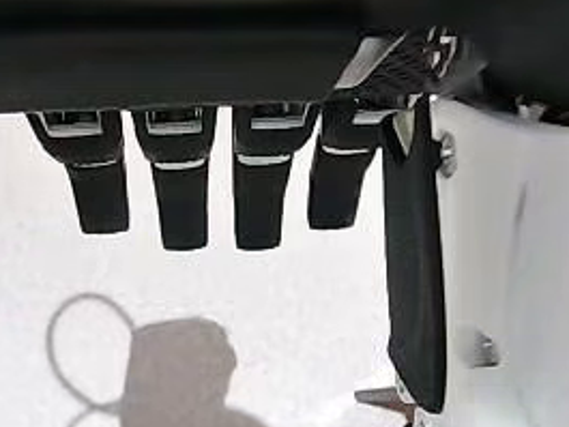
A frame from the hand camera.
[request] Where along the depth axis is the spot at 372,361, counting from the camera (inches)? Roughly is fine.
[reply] That's 25 in.
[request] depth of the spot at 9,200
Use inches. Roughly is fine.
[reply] I'd estimate 26 in.
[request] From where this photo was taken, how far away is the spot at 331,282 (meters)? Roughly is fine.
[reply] Its depth is about 0.68 m.
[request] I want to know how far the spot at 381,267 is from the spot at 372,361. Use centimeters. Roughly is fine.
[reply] Roughly 10 cm in a straight line.
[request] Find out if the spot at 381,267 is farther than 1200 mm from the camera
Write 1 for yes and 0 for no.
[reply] 0
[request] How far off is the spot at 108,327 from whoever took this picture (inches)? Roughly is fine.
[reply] About 24 in from the camera.
